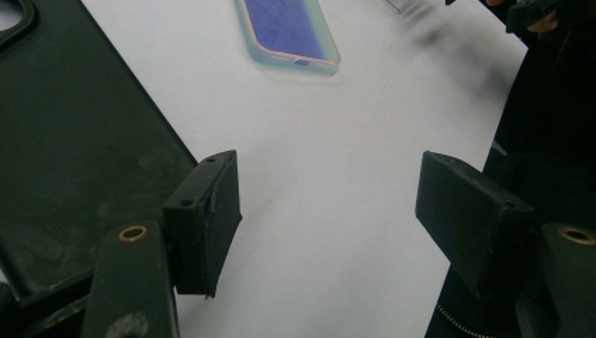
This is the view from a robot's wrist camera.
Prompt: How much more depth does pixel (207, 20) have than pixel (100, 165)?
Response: Roughly 80 mm.

